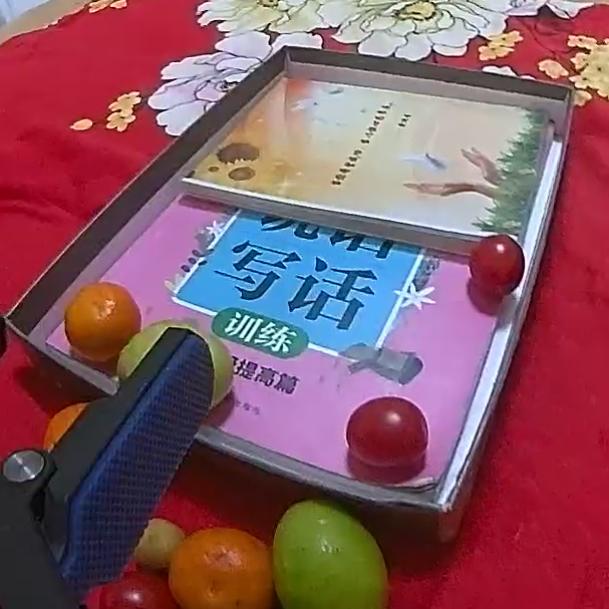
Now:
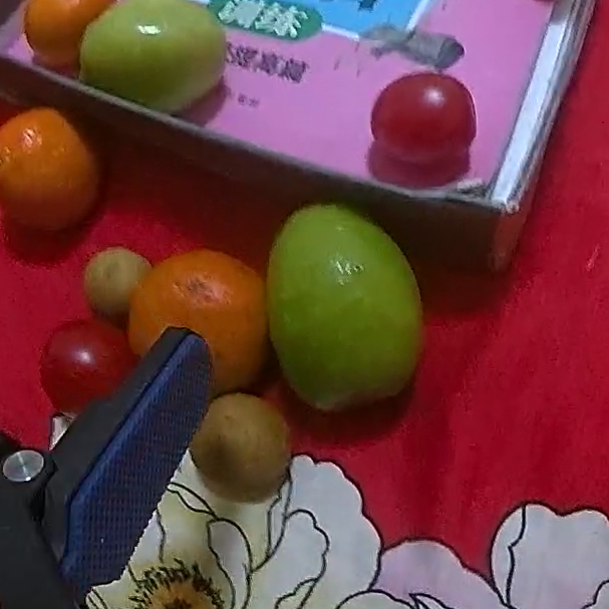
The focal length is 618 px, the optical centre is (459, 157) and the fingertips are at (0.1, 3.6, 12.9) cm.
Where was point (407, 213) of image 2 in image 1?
[373, 509]
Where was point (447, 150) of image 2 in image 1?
[404, 459]
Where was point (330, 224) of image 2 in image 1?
[316, 517]
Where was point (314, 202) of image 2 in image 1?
[304, 499]
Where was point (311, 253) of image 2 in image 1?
[303, 538]
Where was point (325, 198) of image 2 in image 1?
[312, 496]
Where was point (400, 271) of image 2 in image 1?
[370, 549]
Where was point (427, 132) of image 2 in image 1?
[389, 446]
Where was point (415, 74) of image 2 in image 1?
[380, 398]
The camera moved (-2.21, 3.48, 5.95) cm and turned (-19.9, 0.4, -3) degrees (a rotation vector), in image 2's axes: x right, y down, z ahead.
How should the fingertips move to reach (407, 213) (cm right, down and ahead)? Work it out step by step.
In image 1: (373, 509)
Lens distortion: too large to triangulate
Depth ~ 15.6 cm
Right of the camera = (x - centre x) * depth / focal length = (407 - 459) * 15.6 / 618 = -1.3 cm
Down from the camera = (y - centre y) * depth / focal length = (213 - 157) * 15.6 / 618 = 1.4 cm
Offset = (right, down, depth) - fingertips = (-1.3, 1.4, 15.6) - (0.1, 3.6, 12.9) = (-1.4, -2.2, 2.7) cm
Would the fingertips close on that exact spot? no
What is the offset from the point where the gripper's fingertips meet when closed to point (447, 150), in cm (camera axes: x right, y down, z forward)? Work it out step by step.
In image 1: (404, 459)
Lens distortion: too large to triangulate
Depth ~ 17.5 cm
Right of the camera = (x - centre x) * depth / focal length = (447 - 459) * 17.5 / 618 = -0.3 cm
Down from the camera = (y - centre y) * depth / focal length = (150 - 157) * 17.5 / 618 = -0.2 cm
Offset = (right, down, depth) - fingertips = (-0.3, -0.2, 17.5) - (0.1, 3.6, 12.9) = (-0.4, -3.8, 4.6) cm
Would the fingertips close on that exact spot? no
